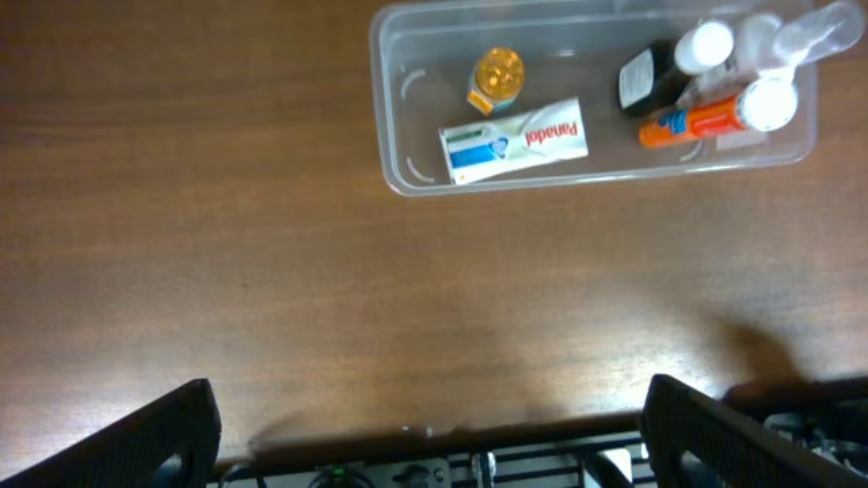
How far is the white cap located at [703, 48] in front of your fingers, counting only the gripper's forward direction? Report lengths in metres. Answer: 0.255 metres
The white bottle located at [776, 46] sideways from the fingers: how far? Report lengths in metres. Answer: 0.234 metres right
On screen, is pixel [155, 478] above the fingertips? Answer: no
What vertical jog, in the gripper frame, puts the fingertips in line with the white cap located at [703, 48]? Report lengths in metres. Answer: 0.062 metres up
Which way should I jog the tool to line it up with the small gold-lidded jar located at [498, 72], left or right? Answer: right
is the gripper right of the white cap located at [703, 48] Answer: no
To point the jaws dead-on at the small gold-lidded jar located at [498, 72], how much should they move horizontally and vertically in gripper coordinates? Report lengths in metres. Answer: 0.050 metres right; 0.042 metres up
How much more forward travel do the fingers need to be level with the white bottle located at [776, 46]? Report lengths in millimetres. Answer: 258 millimetres
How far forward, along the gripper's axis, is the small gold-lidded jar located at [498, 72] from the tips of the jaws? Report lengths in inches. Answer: 11.9 inches
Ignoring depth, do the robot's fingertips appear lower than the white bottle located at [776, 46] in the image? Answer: yes
